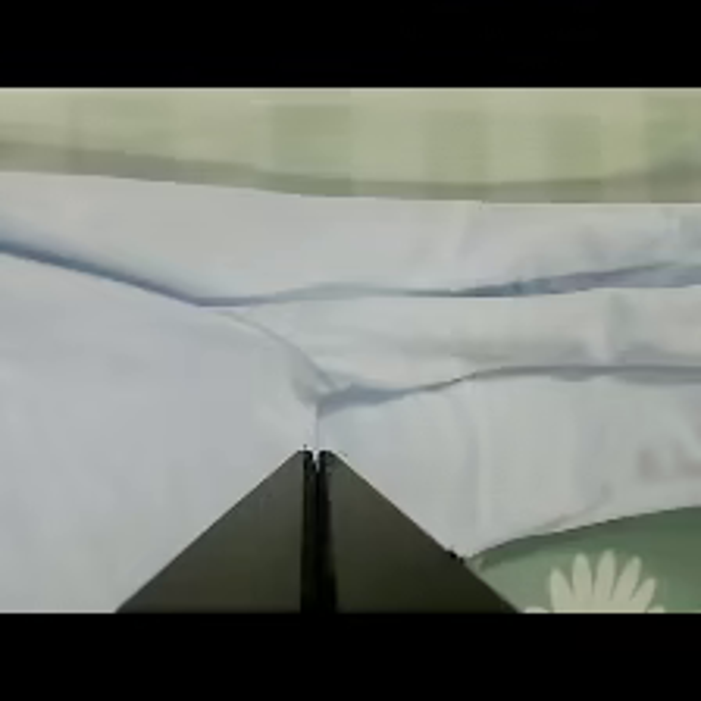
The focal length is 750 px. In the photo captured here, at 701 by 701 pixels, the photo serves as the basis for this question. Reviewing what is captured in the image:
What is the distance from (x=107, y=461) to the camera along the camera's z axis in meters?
0.27

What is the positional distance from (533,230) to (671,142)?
12.8 cm

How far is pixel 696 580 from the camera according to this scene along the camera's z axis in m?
0.44

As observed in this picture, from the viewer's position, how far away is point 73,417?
26.2 centimetres

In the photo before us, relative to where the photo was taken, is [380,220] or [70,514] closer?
[70,514]

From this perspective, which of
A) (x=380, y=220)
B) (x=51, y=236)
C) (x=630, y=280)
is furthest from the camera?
(x=630, y=280)

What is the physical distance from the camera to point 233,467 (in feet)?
0.96

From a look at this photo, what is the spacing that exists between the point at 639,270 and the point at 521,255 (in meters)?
0.09

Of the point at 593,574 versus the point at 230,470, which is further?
the point at 593,574

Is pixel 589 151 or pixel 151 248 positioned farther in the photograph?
pixel 589 151

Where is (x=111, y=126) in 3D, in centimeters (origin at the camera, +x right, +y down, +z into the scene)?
(-7.8, -8.6, 27.2)

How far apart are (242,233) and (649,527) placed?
28.6 centimetres

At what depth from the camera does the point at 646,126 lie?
1.401 ft

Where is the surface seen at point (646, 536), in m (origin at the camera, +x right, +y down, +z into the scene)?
(0.178, 0.097, 0.420)

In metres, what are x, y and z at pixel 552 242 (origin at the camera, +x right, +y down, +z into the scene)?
(0.116, -0.062, 0.386)

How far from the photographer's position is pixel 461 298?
0.35 m

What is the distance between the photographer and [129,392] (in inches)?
10.74

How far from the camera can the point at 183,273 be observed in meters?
0.28

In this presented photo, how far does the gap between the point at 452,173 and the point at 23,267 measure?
0.20 meters

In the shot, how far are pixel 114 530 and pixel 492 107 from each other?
0.859 ft

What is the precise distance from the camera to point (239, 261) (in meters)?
0.30

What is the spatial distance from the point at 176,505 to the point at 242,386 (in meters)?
0.05

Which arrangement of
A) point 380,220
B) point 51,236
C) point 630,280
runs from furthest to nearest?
point 630,280, point 380,220, point 51,236
